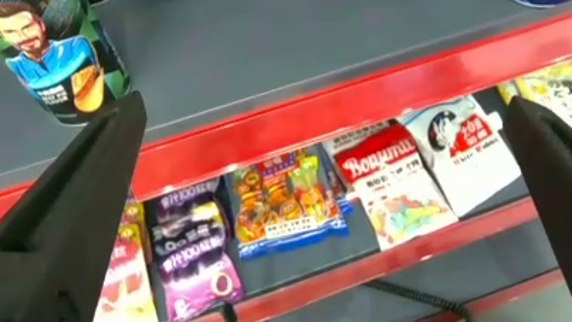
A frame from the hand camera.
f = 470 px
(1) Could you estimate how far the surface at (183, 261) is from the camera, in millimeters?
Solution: 698 millimeters
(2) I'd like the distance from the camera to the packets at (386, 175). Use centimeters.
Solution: 71.1 centimeters
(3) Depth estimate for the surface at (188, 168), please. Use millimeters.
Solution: 337 millimeters
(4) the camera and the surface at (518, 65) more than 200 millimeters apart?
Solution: Yep
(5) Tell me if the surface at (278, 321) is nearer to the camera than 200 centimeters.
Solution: Yep
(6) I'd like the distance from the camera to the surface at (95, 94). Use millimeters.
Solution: 321 millimeters
